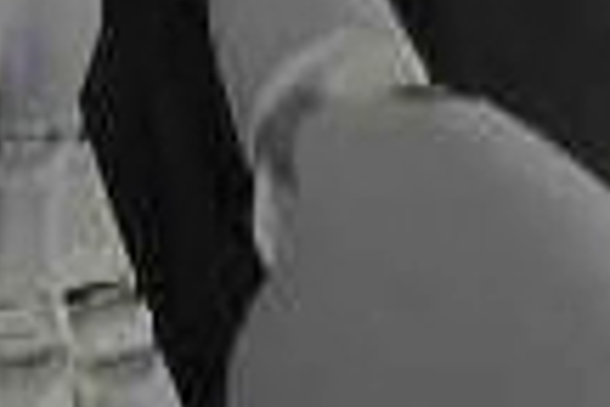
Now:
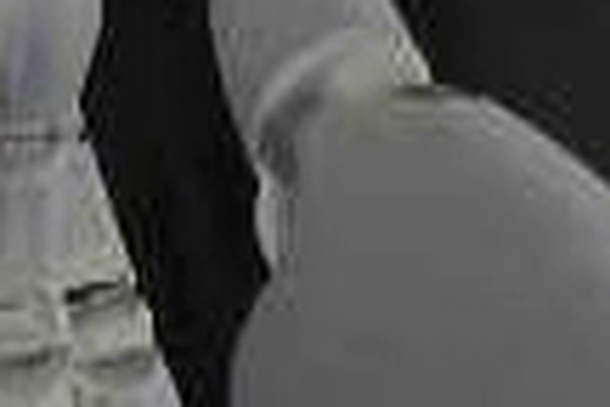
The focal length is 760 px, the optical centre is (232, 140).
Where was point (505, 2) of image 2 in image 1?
out of view
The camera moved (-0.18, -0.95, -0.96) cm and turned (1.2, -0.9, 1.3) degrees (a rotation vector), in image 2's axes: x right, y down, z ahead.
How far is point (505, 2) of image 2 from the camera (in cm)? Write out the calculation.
In image 1: out of view, so can't triangulate
Depth by eye ≈ 83.8 cm
